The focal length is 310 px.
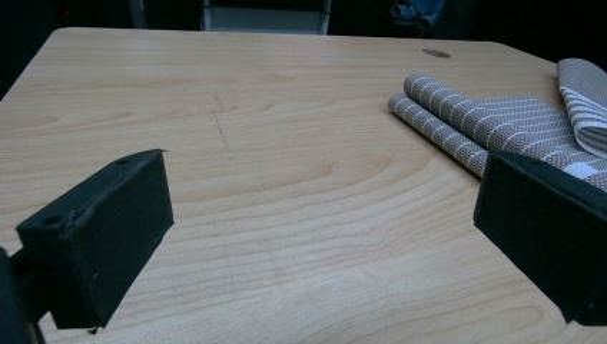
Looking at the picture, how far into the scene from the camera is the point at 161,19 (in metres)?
1.753

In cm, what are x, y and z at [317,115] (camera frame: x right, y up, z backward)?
(1.2, 5.2, -28.5)

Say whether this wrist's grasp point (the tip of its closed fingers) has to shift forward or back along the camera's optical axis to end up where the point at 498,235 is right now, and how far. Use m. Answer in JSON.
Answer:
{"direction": "back", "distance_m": 0.024}

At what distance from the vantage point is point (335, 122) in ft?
0.913

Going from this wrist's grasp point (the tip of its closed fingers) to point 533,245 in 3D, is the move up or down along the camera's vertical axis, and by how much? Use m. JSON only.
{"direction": "down", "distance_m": 0.022}

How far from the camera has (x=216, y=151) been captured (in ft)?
0.722

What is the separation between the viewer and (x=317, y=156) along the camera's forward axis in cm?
23.1

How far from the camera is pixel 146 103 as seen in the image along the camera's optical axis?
259 mm

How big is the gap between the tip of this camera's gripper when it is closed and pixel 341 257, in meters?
0.074

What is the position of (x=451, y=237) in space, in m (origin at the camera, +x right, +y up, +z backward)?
(0.088, -0.039, -0.184)

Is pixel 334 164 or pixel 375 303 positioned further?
pixel 334 164

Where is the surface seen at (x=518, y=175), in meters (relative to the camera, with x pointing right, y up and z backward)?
(0.053, -0.001, -0.076)

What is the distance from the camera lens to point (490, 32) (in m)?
1.336

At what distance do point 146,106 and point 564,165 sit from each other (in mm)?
304

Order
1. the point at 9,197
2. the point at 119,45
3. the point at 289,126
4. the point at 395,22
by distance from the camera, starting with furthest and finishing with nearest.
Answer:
the point at 395,22 → the point at 119,45 → the point at 289,126 → the point at 9,197

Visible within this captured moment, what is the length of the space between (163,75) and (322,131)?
0.174 metres

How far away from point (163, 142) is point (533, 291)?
0.241 m

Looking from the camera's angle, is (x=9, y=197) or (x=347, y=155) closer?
(x=9, y=197)

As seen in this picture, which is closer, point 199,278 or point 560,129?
point 199,278

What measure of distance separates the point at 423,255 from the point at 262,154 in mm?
124

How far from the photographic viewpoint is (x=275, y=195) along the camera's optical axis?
19.2 cm

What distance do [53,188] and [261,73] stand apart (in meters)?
0.230

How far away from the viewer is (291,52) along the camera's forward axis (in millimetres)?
423

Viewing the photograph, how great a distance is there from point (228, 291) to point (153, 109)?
0.179 meters

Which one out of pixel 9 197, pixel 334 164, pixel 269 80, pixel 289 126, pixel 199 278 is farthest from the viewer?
pixel 269 80

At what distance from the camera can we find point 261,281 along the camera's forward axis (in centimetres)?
14.4

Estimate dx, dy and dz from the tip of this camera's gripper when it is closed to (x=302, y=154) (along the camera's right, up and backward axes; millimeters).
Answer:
(-5, 9, -124)
